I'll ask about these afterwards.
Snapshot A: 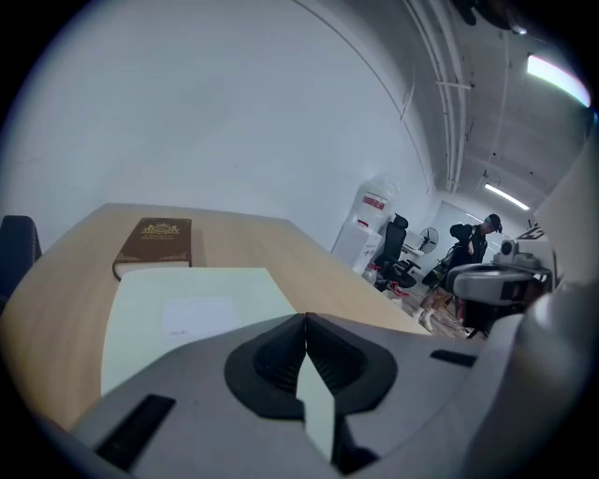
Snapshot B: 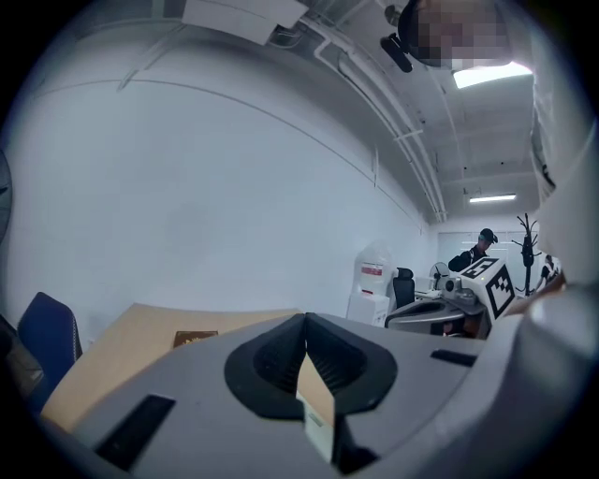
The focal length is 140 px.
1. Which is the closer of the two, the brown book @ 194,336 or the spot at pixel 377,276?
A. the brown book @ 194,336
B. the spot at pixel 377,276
A
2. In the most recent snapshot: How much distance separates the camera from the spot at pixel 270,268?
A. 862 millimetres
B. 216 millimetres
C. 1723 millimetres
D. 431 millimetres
A
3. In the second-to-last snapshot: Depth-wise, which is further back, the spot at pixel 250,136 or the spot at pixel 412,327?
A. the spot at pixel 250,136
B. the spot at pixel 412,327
A
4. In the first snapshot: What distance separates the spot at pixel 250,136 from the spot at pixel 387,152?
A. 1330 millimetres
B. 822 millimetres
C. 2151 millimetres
A
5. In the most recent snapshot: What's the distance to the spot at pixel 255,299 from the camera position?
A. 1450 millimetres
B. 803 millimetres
B
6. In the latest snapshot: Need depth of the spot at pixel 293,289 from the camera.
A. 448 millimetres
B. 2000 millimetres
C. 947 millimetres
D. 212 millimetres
C
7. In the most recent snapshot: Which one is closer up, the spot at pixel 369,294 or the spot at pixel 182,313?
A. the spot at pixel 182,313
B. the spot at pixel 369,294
A
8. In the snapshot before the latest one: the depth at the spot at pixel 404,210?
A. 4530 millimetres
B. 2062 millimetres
B
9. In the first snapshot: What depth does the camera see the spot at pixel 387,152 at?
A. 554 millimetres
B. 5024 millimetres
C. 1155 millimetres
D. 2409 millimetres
C
